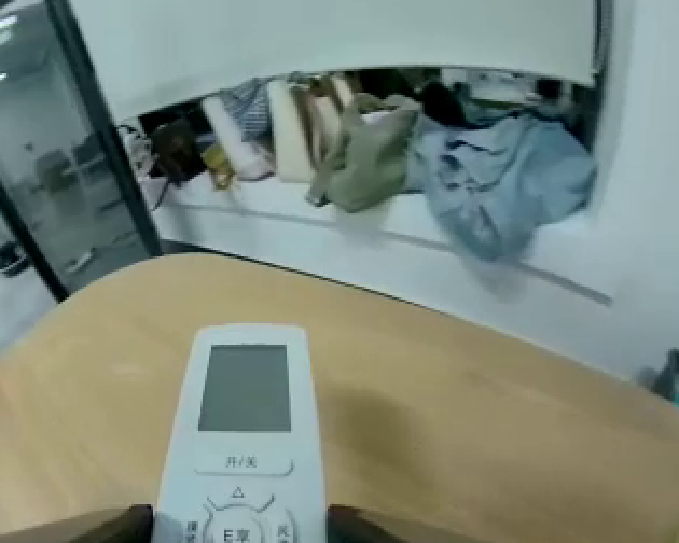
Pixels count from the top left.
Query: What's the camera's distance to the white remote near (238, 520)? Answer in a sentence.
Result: Along the camera's viewing axis, the white remote near (238, 520) is 7.2 centimetres out.
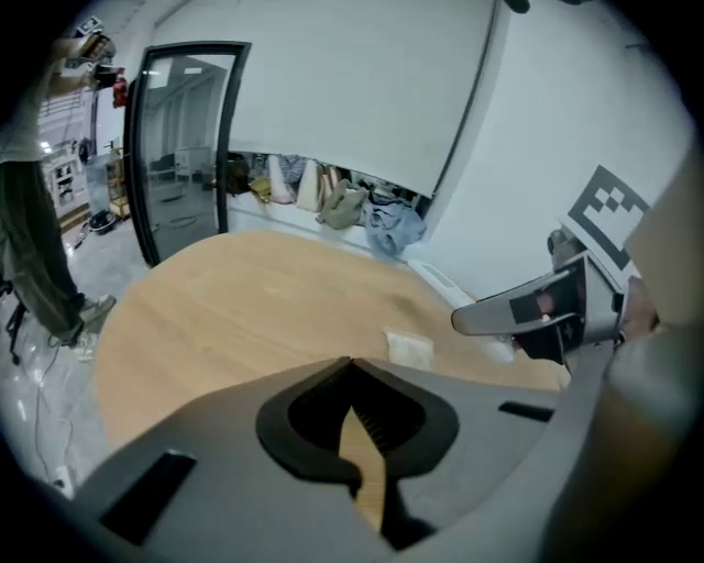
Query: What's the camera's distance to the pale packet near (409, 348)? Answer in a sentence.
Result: Along the camera's viewing axis, the pale packet near (409, 348) is 23.9 centimetres out.
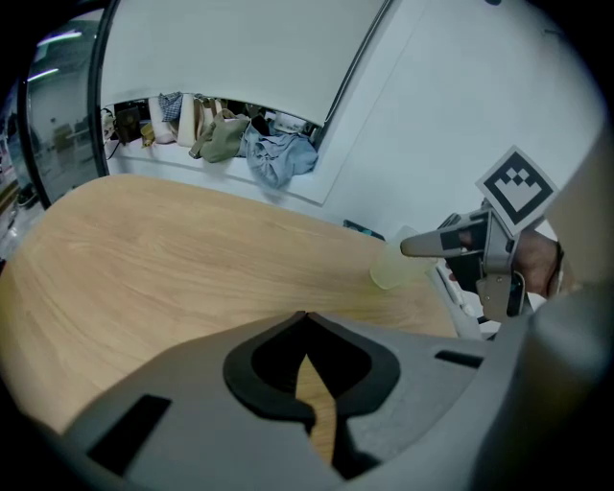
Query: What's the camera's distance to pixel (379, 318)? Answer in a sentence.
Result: Along the camera's viewing axis, pixel (379, 318) is 19.1 centimetres out.
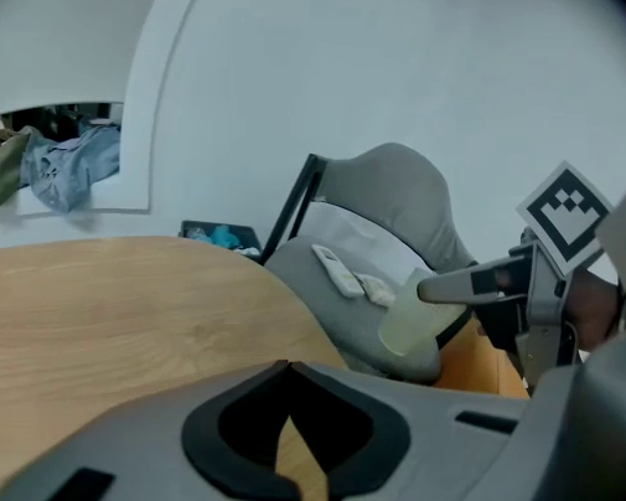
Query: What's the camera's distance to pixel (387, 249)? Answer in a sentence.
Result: Along the camera's viewing axis, pixel (387, 249) is 94.2 centimetres out.
